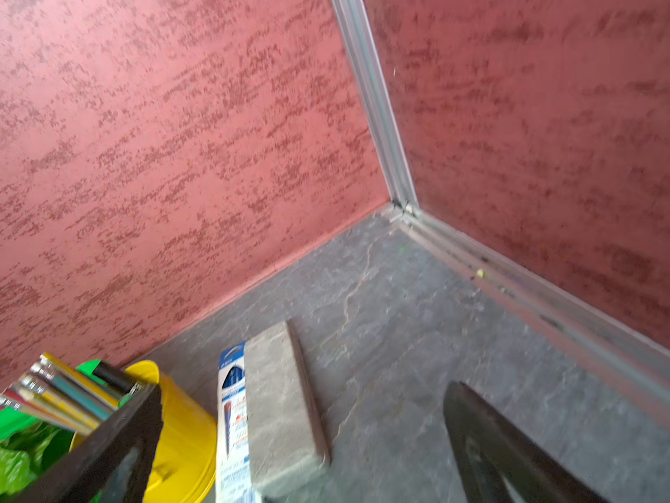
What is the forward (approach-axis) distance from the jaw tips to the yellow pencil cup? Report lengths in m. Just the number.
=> 0.091
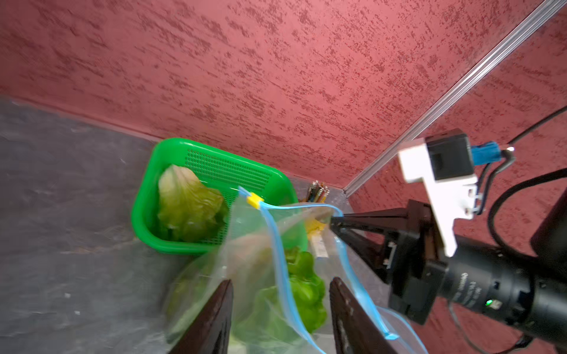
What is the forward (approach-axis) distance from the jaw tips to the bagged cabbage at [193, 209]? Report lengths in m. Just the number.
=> 0.248
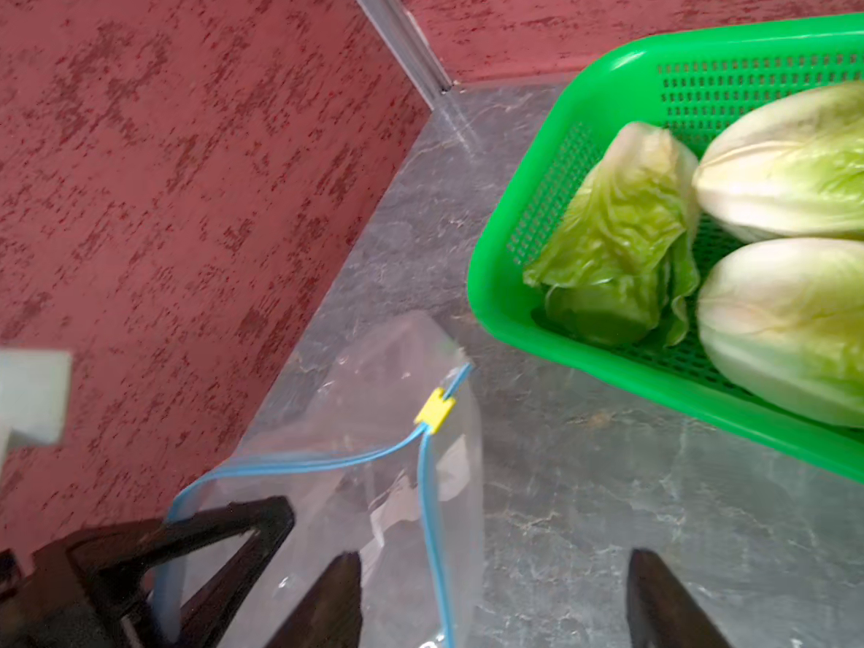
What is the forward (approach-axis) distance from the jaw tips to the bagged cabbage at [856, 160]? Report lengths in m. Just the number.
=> 0.214
